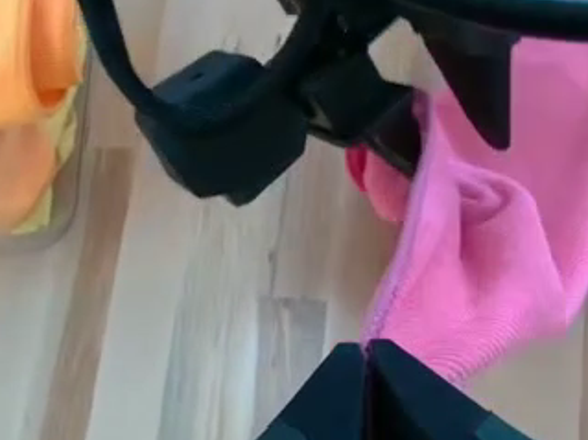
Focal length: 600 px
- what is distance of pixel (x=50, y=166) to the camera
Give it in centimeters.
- 36.0 centimeters.
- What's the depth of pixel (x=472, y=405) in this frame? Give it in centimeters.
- Around 7.5 centimeters.
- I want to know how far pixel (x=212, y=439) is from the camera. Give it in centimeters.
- Maybe 31.8 centimeters.
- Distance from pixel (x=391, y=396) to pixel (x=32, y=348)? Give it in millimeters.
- I'd say 332 millimeters.
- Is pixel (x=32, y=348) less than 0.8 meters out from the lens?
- yes
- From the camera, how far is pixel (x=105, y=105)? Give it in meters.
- 0.395 meters.
